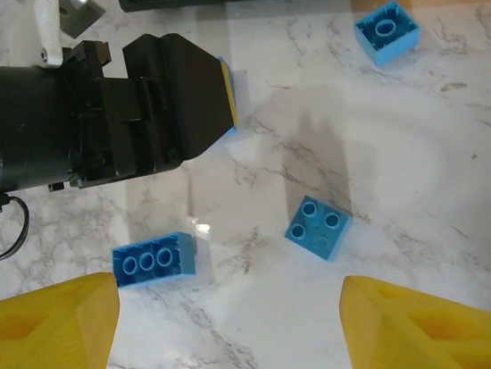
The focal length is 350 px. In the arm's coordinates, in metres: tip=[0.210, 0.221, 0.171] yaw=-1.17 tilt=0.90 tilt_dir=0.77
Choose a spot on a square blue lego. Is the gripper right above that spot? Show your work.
Square blue lego: at (319, 226)
Where the gripper would land: (332, 297)
Offset right in the picture: about 0.000 m
Offset up in the picture: about 0.043 m
Picture right, in the arm's axes = (cos(yaw), sin(yaw)) = (cos(-1.17), sin(-1.17)) = (0.390, -0.921)
Picture up, in the arm's axes = (-sin(yaw), cos(yaw)) = (0.921, 0.390)
Move = offset right * picture right + offset up * picture up = 0.000 * (0.390, -0.921) + 0.043 * (0.921, 0.390) = (0.040, 0.017) m
Target = tip + move = (0.210, 0.221) + (0.040, 0.017) = (0.250, 0.238) m
Length of the move = sqrt(0.040^2 + 0.017^2) = 0.043 m
Lined up (within 0.02 m)? 0.043 >= 0.02, so no
